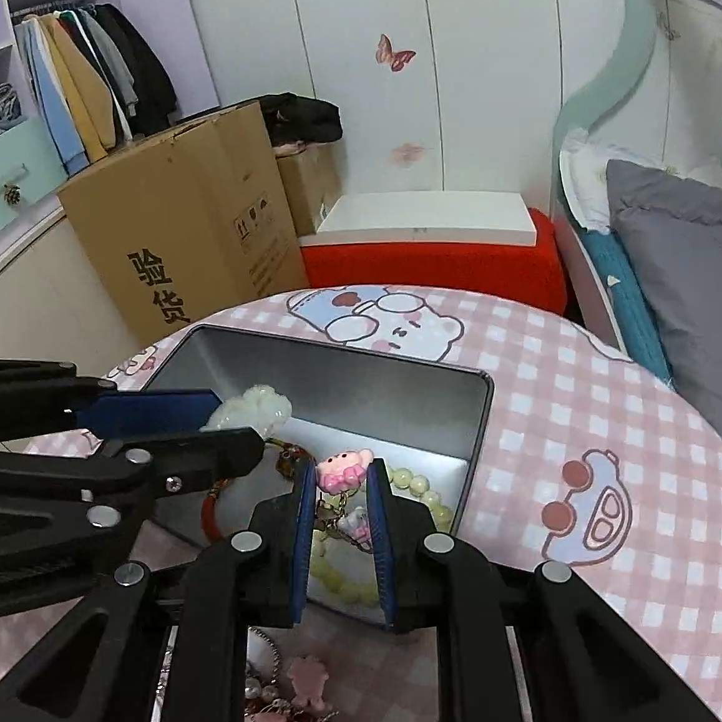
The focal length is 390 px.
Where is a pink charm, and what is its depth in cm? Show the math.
Position in the image: (341, 473)
Opposite edges: (340, 453), (351, 489)
Span in the image = sqrt((351 - 340)^2 + (489 - 453)^2) = 38 px
Actual span: about 1.3 cm
Distance from the camera = focal length * actual span / span in the image = 390 * 1.3 / 38 = 13.3 cm
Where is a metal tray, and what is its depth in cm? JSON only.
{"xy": [420, 416], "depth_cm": 16.5}
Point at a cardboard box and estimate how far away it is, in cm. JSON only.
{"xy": [181, 222], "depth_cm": 67.4}
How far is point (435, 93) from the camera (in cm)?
92.1
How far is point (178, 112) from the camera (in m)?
1.017
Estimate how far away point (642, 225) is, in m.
0.632
